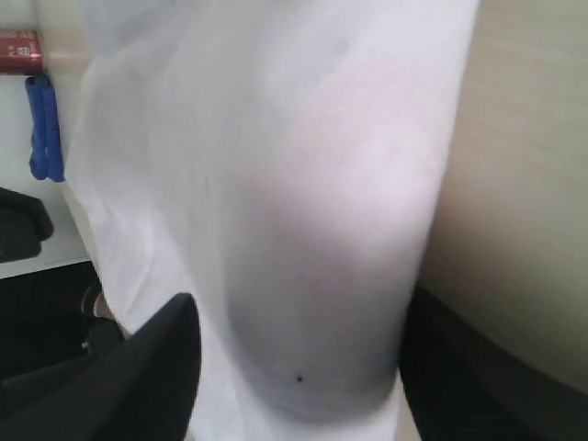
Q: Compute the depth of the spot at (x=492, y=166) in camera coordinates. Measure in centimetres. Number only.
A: 9.5
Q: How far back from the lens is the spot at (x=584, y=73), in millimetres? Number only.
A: 78
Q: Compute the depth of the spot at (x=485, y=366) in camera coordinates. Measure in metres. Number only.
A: 0.079
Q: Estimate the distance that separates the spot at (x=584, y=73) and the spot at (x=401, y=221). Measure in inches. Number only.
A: 1.7
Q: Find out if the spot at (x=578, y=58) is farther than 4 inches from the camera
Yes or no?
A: No.
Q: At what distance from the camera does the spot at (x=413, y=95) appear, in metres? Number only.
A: 0.097
